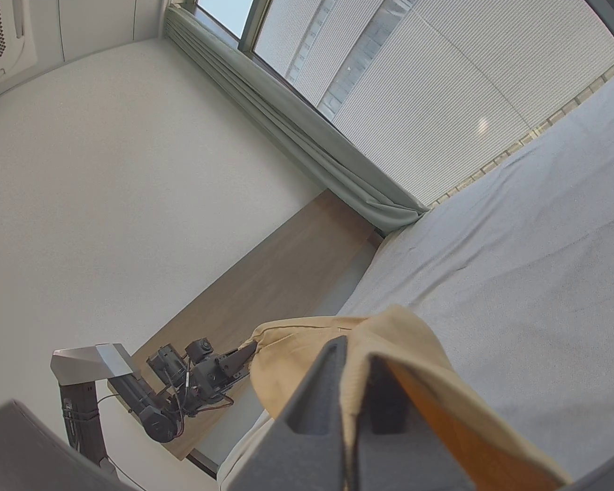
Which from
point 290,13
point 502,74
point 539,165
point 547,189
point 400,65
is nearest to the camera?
point 547,189

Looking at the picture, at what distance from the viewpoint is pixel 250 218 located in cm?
127.1

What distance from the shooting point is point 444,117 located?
36.57 inches

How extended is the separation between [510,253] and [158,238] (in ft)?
4.241

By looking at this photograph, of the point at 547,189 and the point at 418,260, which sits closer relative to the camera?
the point at 547,189

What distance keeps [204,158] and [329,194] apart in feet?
2.505

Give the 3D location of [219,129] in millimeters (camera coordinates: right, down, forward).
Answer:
(-577, -712, 1419)

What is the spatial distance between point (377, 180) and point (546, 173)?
843mm

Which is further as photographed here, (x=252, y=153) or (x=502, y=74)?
(x=252, y=153)

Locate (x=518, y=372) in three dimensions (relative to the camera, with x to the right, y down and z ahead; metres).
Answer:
(0.277, 0.188, 0.239)

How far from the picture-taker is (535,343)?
24.1 centimetres

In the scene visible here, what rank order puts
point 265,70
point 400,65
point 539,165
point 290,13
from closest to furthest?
point 539,165
point 400,65
point 290,13
point 265,70

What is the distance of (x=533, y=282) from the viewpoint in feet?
1.023

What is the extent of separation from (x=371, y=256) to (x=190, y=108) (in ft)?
4.927

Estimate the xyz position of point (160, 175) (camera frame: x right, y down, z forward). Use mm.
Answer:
(-785, -343, 1173)

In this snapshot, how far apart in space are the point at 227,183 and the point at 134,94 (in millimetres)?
989

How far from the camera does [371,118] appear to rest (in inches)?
46.10

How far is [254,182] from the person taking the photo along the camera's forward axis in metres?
1.364

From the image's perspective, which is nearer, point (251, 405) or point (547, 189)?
point (547, 189)

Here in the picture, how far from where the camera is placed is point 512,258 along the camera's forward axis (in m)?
0.399

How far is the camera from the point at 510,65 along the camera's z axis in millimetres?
607

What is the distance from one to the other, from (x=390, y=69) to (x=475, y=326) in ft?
3.843

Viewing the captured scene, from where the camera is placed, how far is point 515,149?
31.22 inches
